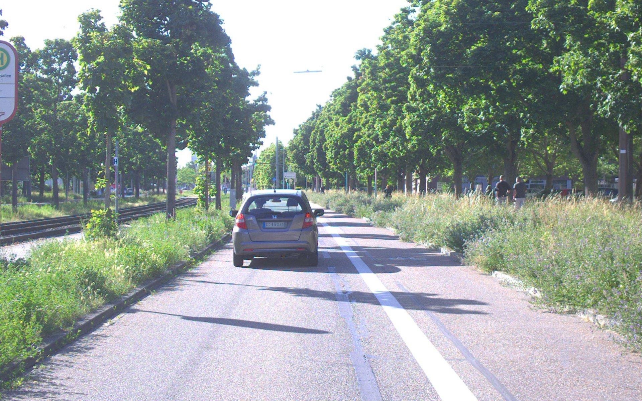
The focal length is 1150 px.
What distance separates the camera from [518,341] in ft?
37.5

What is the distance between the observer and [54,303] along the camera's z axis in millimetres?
11817

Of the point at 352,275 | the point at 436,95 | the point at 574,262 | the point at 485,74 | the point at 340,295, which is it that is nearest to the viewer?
the point at 574,262

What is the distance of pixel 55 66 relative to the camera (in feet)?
237

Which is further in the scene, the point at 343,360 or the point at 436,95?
the point at 436,95

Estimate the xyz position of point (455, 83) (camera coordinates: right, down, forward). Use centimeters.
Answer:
(520, -429, 4364)

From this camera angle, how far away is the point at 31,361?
8.73 m

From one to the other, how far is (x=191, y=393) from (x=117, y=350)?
2.44 m

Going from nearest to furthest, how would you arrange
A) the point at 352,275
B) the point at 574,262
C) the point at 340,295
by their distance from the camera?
the point at 574,262 → the point at 340,295 → the point at 352,275

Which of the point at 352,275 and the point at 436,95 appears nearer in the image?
the point at 352,275

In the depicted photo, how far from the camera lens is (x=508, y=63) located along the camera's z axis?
41445mm

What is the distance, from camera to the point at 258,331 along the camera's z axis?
40.0 feet

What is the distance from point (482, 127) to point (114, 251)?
27.9 metres

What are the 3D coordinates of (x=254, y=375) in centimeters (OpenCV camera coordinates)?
(-52, 145, 937)

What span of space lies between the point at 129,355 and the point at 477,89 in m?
32.0

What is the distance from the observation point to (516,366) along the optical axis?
9924mm

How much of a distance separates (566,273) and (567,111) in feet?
92.8

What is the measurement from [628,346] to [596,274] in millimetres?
2378

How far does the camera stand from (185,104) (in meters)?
31.4

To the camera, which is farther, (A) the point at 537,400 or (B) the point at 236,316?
(B) the point at 236,316

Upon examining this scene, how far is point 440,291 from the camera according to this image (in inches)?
666

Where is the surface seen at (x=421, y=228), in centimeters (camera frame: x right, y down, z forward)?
(289, 90, 3228)

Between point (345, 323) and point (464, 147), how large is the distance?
56.4 metres
